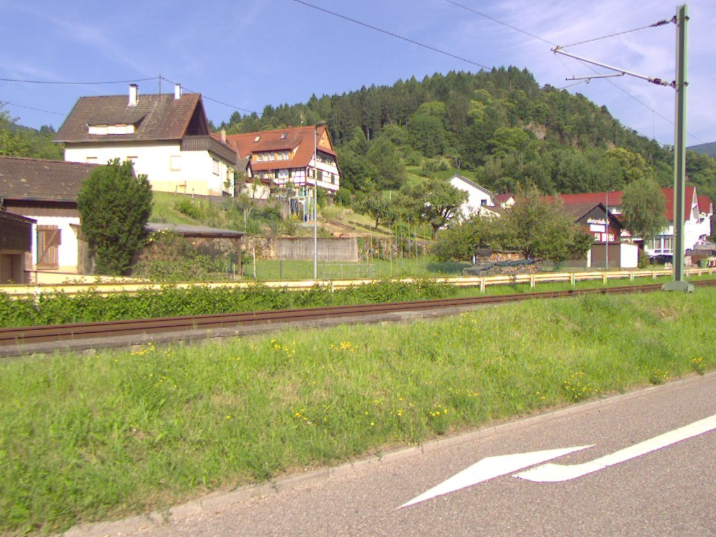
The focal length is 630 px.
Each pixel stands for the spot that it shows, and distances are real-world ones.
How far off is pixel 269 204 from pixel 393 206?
541 inches

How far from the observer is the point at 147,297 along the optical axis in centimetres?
1378

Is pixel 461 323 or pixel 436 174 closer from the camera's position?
pixel 461 323

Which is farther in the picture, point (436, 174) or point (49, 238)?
point (436, 174)

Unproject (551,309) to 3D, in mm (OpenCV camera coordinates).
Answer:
(3228, 658, 10738)

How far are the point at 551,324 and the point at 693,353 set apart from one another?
2.19 m

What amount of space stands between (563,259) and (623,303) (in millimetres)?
40118

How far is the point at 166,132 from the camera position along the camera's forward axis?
183 feet

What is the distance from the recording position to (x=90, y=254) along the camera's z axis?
27310 millimetres

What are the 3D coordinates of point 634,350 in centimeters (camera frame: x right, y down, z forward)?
(401, 115, 937)

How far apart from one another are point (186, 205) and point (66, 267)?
44.3 feet

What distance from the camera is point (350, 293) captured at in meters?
18.2

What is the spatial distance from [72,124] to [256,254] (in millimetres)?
29351

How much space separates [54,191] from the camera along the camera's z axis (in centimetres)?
2858

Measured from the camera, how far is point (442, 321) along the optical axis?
938cm

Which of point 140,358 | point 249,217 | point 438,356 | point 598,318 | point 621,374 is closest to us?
point 140,358

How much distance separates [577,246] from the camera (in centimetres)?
5127

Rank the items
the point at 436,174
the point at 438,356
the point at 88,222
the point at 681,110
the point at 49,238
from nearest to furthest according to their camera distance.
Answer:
the point at 438,356 < the point at 681,110 < the point at 88,222 < the point at 49,238 < the point at 436,174

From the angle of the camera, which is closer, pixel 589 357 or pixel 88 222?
pixel 589 357

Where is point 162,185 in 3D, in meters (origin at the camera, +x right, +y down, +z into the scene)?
(-17.86, -7.29, 56.18)

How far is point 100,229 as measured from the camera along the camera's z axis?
25.8 metres

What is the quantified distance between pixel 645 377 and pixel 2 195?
2742cm

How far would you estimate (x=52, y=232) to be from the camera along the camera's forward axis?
1131 inches
